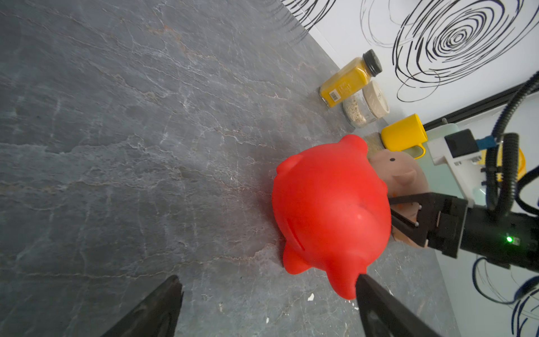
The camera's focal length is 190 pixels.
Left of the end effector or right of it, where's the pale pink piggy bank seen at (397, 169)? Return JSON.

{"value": "right"}

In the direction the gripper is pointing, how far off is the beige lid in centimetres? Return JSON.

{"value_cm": 35.7}

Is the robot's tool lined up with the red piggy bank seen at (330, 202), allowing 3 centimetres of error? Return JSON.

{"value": false}

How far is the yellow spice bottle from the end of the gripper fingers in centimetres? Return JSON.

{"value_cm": 35.8}

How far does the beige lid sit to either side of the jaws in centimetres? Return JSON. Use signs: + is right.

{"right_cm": 22.2}

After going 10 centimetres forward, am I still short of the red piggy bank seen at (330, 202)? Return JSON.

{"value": false}

